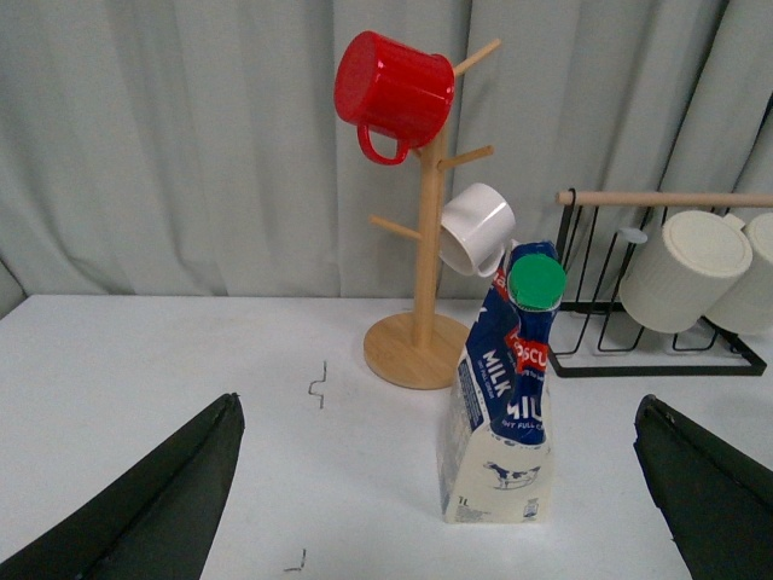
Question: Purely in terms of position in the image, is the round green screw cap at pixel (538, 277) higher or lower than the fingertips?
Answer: higher

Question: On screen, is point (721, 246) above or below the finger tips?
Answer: above

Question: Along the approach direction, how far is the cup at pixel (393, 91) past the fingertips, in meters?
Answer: 0.298

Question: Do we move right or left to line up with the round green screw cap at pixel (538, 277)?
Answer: right

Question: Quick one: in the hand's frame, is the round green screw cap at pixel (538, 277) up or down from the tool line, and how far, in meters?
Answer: 0.055 down

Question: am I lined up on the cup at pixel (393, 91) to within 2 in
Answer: yes

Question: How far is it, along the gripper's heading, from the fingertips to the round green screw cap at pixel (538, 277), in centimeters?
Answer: 16.0

